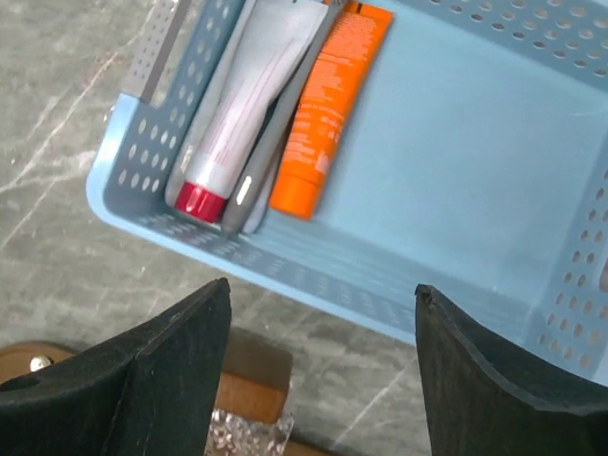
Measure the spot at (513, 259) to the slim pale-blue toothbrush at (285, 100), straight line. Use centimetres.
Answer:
around 18.9 centimeters
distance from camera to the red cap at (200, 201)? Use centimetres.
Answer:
around 31.2 centimeters
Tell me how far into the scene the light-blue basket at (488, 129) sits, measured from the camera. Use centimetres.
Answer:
around 33.8 centimeters
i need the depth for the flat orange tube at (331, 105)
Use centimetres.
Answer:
around 31.6 centimeters
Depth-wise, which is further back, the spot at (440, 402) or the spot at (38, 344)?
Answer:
the spot at (38, 344)
